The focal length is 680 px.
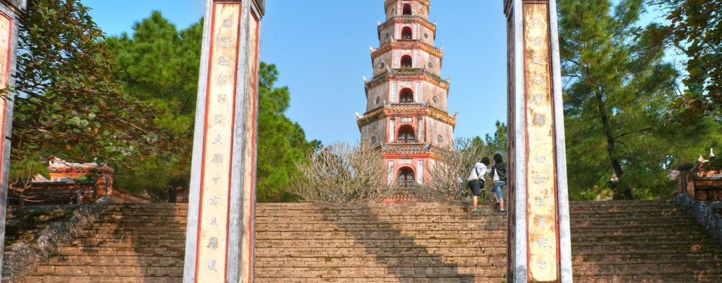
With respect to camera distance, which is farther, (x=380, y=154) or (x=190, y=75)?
(x=380, y=154)

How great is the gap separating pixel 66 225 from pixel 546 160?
727 centimetres

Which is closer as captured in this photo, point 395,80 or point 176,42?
point 176,42

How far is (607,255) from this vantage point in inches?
347

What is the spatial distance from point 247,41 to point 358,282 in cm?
335

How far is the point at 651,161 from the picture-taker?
14.5 meters

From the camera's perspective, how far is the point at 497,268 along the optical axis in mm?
8639

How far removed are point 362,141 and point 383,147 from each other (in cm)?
321

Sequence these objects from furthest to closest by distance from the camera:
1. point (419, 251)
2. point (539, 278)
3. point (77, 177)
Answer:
1. point (77, 177)
2. point (419, 251)
3. point (539, 278)

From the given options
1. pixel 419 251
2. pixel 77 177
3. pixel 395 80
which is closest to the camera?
pixel 419 251

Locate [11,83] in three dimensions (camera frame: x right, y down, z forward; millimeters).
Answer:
(-3252, -537, 6513)

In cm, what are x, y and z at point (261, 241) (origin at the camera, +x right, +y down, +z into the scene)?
(-144, 145, 993)

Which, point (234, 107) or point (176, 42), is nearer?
point (234, 107)

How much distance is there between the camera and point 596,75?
14682 mm

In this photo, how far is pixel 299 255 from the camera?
30.7 feet

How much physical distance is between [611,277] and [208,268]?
4782 millimetres

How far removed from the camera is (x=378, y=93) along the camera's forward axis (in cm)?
2703

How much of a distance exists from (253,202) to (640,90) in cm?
1014

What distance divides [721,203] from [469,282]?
4.70 metres

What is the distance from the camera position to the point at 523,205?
630cm

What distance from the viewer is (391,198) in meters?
22.2

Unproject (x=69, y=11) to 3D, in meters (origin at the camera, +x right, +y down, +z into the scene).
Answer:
(-3.70, -1.65, 8.86)

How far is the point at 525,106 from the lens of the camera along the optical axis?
21.4 feet
